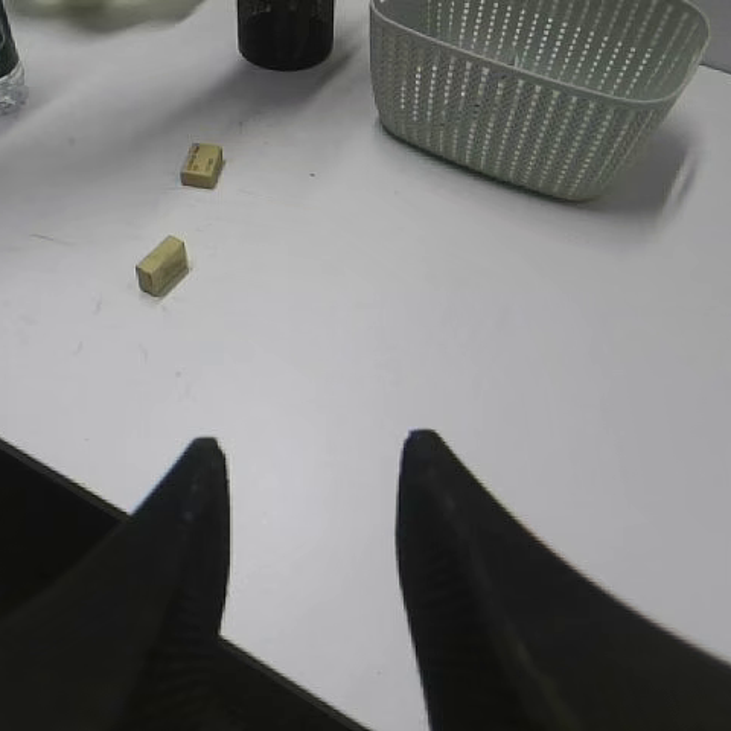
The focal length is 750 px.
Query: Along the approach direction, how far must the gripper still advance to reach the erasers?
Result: 31.4 centimeters
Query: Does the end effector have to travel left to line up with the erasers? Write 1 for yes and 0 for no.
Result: 1
